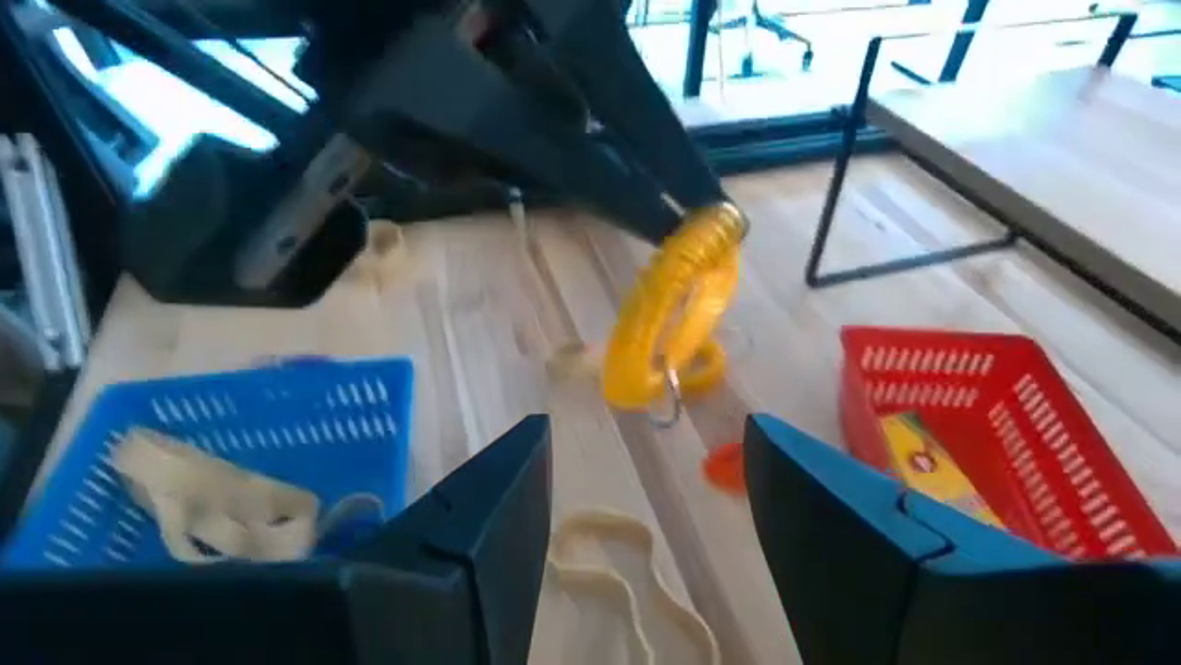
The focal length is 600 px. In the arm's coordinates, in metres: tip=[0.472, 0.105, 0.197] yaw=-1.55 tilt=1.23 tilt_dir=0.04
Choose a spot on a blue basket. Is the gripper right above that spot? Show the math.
Blue basket: at (305, 418)
Where the gripper would land: below the image
Offset right in the image ≈ -0.185 m
Offset up in the image ≈ 0.147 m
Image right, in the arm's axes = (cos(yaw), sin(yaw)) = (cos(-1.55), sin(-1.55)) = (0.021, -1.000)
Image up, in the arm's axes = (-sin(yaw), cos(yaw)) = (1.000, 0.021)
Move = offset right × image right + offset up × image up = -0.185 × (0.021, -1.000) + 0.147 × (1.000, 0.021) = (0.143, 0.188) m
Goal = tip + move = (0.472, 0.105) + (0.143, 0.188) = (0.615, 0.293) m
Length of the move = √(0.143² + 0.188²) = 0.236 m
Lined up (within 0.02 m)? 0.236 ≥ 0.02, so no
